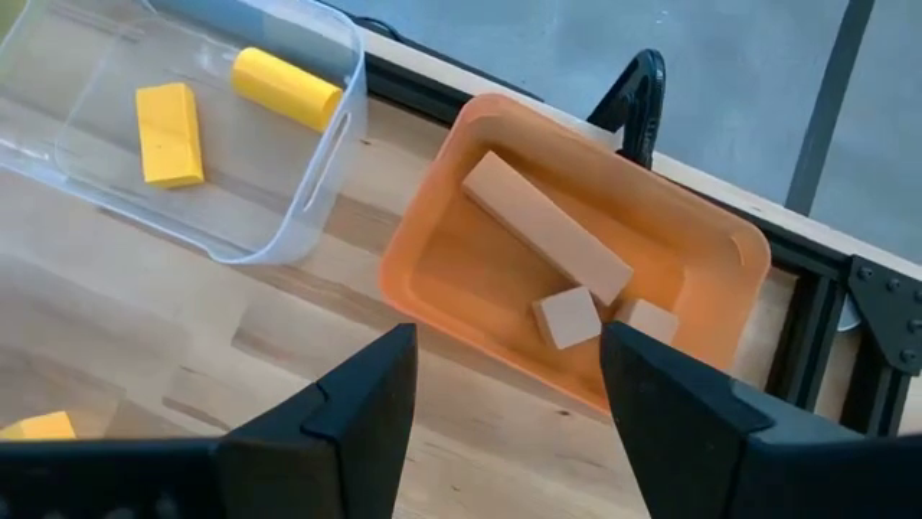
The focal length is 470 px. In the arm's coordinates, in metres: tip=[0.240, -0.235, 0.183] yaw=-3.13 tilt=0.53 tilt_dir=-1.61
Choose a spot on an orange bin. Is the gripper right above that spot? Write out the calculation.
Orange bin: pixel (434, 281)
Going straight down, the gripper lands at: (477, 339)
Error right in the image ≈ -0.029 m
Error up in the image ≈ 0.037 m
Image right, in the arm's axes = (cos(yaw), sin(yaw)) = (cos(-3.13), sin(-3.13)) = (-1.000, -0.012)
Image up, in the arm's axes = (-sin(yaw), cos(yaw)) = (0.012, -1.000)
Move = error right · image right + error up · image up = -0.029 · (-1.000, -0.012) + 0.037 · (0.012, -1.000) = (0.029, -0.037) m
Target = tip + move = (0.240, -0.235) + (0.029, -0.037) = (0.269, -0.272) m
Distance to move = √(0.029² + (-0.037)²) = 0.047 m
Lined up (within 0.02 m)? 0.047 ≥ 0.02, so no
